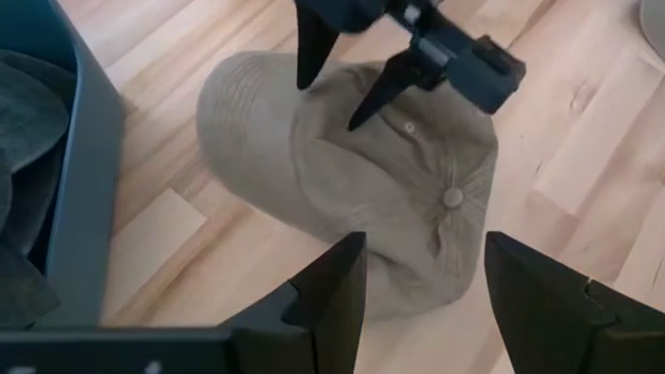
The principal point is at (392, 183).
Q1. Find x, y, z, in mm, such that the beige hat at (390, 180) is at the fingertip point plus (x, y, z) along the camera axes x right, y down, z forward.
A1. -11, -21, 164

